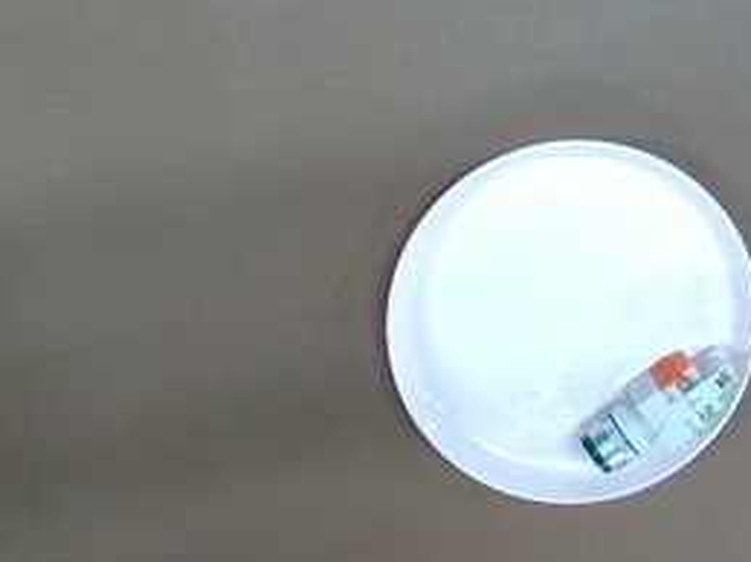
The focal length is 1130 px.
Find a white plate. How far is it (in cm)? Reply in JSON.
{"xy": [575, 262], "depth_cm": 56.0}
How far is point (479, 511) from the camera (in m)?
0.601
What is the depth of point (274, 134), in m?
0.542
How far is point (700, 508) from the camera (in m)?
0.604
